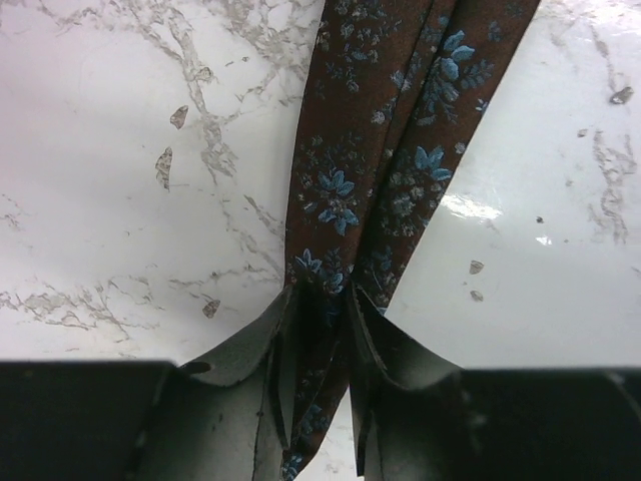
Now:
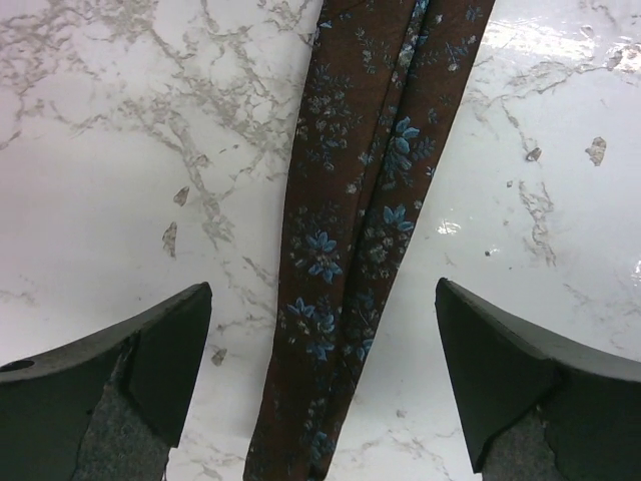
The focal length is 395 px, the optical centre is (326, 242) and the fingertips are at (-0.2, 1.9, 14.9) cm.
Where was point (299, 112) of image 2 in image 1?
[322, 14]
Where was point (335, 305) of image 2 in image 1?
[345, 261]
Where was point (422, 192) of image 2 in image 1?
[467, 133]
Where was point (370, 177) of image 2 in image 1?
[403, 109]
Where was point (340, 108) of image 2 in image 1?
[372, 9]
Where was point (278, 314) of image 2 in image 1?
[287, 266]
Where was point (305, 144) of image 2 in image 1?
[326, 56]
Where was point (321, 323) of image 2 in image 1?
[327, 282]
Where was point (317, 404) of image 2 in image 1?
[313, 374]
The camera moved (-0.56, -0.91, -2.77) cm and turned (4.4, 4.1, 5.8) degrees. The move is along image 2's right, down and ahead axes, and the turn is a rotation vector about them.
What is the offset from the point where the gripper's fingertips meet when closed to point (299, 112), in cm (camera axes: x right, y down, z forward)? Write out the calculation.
Match in image 1: (322, 14)
Lens distortion: small
With the camera's turn undone = (322, 14) rotated by (-4.4, -4.1, -5.8) degrees = (274, 55)
Disparity in y = 55 − 112 = -57 px
Pixels from centre = 55 − 242 = -187 px
Depth = (focal length × move down − pixels from centre × move ahead) / disparity = (395 × (-0.91) − (-187) × (-2.77)) / (-57) = (-359.45 − 517.99) / (-57) = -877.44 / (-57) = 15.4 cm
Right of the camera = (x − centre x) × depth / focal length = (299 − 326) × 15.4 / 395 = -1.1 cm
Down from the camera = (y − centre y) × depth / focal length = (112 − 242) × 15.4 / 395 = -5.1 cm
Offset = (right, down, depth) − fingertips = (-1.1, -5.1, 15.4) − (-0.2, 1.9, 14.9) = (-0.9, -7.0, 0.5) cm
Between the fingers? no
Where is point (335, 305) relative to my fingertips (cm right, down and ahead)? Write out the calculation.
Match in image 1: (345, 261)
Lens distortion: small
With the camera's turn undone = (345, 261) rotated by (-4.4, -4.1, -5.8) degrees = (320, 291)
Disparity in x = 320 − 335 = -15 px
Pixels from centre = 320 − 326 = -6 px
Depth = (focal length × move right − pixels from centre × move ahead) / disparity = (395 × (-0.56) − (-6) × (-2.77)) / (-15) = (-221.2 − 16.62) / (-15) = -237.82 / (-15) = 15.9 cm
Right of the camera = (x − centre x) × depth / focal length = (335 − 326) × 15.9 / 395 = 0.4 cm
Down from the camera = (y − centre y) × depth / focal length = (305 − 242) × 15.9 / 395 = 2.5 cm
Offset = (right, down, depth) − fingertips = (0.4, 2.5, 15.9) − (-0.2, 1.9, 14.9) = (0.6, 0.6, 1.0) cm
Between the fingers? maybe
